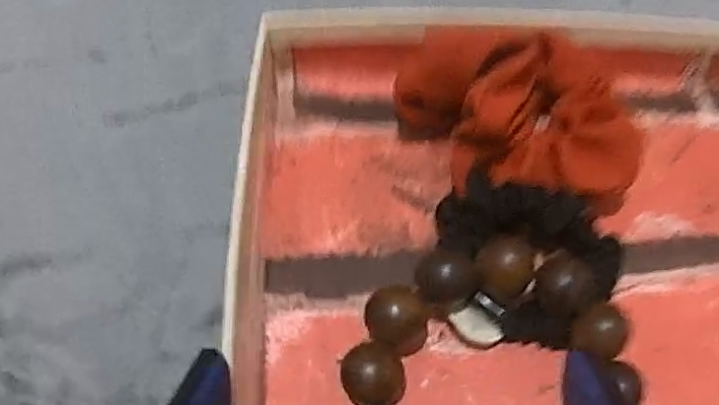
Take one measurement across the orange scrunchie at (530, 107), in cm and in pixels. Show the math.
Actual size ~ 9.3 cm
Edges: (395, 93), (639, 130)
Size in the image = sqrt((639 - 395)**2 + (130 - 93)**2) = 247 px
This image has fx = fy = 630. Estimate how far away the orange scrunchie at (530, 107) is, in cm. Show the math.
Depth = focal length * actual size / size in the image = 630 * 9.3 / 247 = 23.7 cm
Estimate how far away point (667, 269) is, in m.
0.223
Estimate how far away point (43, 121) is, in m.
0.257
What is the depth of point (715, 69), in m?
0.284
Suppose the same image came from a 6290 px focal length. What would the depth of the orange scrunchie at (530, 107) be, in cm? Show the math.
Depth = focal length * actual size / size in the image = 6290 * 9.3 / 247 = 236.8 cm
